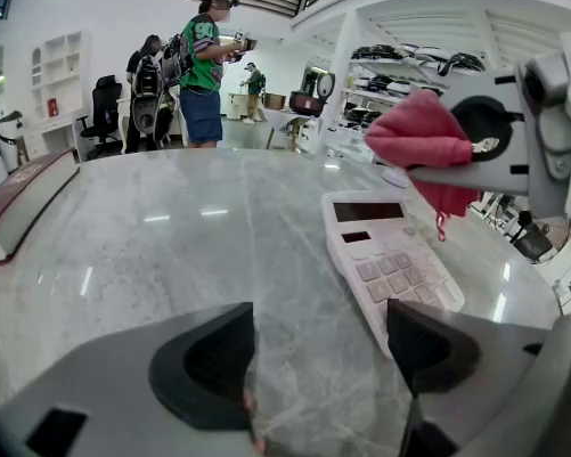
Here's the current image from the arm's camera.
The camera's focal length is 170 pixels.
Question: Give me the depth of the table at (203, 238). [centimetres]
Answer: About 15.8 cm.

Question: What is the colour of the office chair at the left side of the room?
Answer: Black

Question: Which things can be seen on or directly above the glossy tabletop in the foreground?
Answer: A calculator, a pinkish-red cloth held by a gripper, a dark red and white object at the left edge, and the jaws of the gripper nearest the camera can be seen.

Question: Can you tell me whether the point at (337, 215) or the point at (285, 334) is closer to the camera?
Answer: The point at (285, 334).

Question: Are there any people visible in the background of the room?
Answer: Yes, people are visible in the background.

